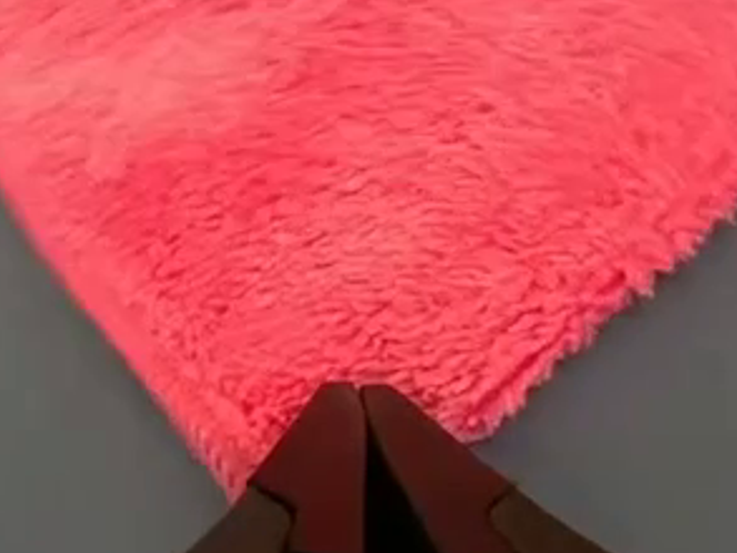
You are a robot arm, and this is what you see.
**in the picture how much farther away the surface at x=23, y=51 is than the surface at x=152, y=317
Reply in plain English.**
The camera's distance to the surface at x=23, y=51 is greater than its distance to the surface at x=152, y=317 by 28 mm.

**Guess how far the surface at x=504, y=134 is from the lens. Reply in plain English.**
Relative to the camera, the surface at x=504, y=134 sits at a depth of 142 mm.

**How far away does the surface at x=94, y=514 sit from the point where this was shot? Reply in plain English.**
The depth at the surface at x=94, y=514 is 133 mm.

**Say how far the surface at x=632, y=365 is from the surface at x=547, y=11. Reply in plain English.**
The distance of the surface at x=632, y=365 from the surface at x=547, y=11 is about 65 mm.

